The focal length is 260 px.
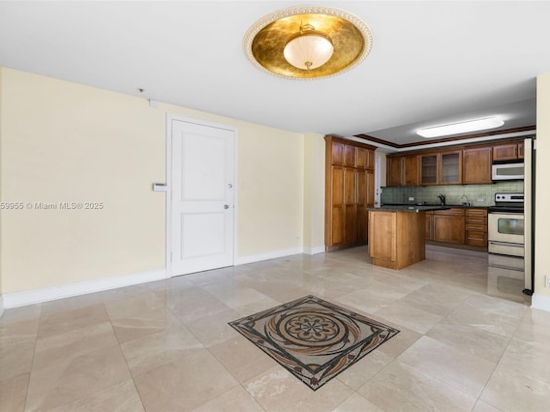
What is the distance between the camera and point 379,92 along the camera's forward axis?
3072 mm

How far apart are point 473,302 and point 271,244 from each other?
3140mm

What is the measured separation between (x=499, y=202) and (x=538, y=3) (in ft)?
16.5

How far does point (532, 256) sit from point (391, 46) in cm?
289

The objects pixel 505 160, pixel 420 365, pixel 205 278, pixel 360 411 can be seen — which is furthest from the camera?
pixel 505 160

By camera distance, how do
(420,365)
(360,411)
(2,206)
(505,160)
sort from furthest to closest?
(505,160) > (2,206) > (420,365) > (360,411)

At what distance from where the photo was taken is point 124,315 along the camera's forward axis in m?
2.59

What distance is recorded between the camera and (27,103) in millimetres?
2871

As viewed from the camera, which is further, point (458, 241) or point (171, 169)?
point (458, 241)

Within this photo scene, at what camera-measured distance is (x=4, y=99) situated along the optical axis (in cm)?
277

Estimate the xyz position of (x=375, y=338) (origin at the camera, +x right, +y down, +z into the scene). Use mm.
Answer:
(815, 1067, 2062)

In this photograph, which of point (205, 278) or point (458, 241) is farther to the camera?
point (458, 241)

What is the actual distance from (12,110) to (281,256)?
408 centimetres

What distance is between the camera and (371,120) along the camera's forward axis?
13.9 ft

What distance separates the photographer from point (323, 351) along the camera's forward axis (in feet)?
6.26

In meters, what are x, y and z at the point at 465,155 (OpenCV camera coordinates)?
(4.38, -1.17, 5.75)

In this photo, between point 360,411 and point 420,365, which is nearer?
point 360,411

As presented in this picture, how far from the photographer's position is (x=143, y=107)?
11.6 feet

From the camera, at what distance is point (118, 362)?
186cm

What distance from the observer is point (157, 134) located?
3.66 meters

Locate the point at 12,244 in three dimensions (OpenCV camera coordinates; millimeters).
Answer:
(-2666, 390, 2806)

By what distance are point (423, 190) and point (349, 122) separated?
377 cm

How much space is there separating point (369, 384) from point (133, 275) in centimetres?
309
